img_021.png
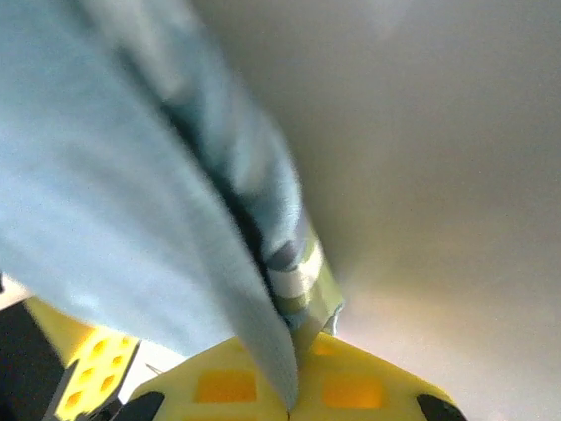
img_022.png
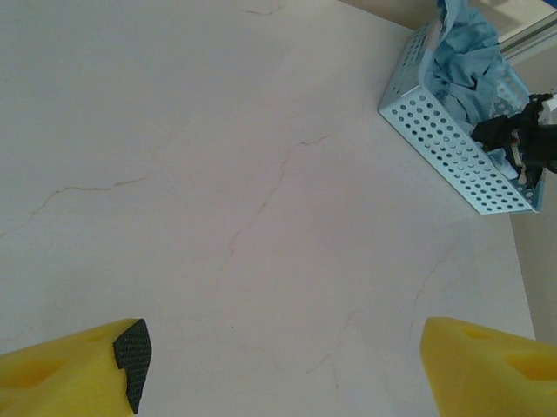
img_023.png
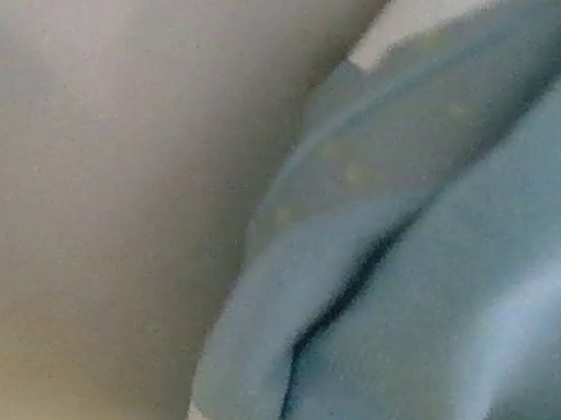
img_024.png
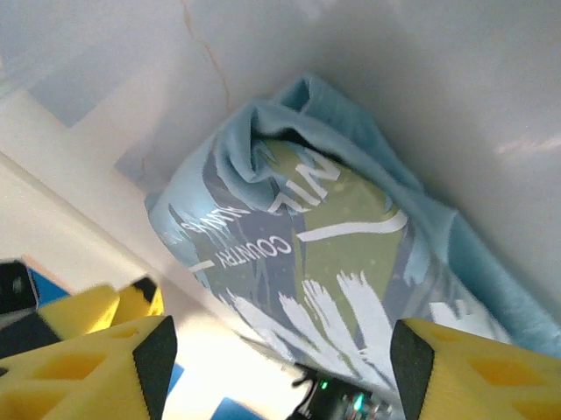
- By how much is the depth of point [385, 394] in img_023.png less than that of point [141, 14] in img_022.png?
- 258 mm
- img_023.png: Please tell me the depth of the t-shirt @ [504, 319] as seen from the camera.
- 78 mm
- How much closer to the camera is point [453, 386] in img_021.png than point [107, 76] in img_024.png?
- 79 mm
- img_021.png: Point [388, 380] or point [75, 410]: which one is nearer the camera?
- point [388, 380]
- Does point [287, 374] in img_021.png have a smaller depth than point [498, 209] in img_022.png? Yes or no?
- yes
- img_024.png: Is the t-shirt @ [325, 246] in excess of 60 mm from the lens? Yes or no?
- yes
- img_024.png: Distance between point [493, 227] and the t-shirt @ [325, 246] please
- 64 mm
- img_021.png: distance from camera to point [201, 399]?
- 67 mm
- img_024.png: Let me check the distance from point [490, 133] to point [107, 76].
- 189 mm
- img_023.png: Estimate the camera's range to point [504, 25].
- 78 mm
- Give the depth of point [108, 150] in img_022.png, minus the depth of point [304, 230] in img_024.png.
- 152 mm
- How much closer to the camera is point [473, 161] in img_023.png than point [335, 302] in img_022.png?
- 309 mm
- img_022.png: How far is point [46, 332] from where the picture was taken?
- 251 mm
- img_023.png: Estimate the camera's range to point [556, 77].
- 80 mm
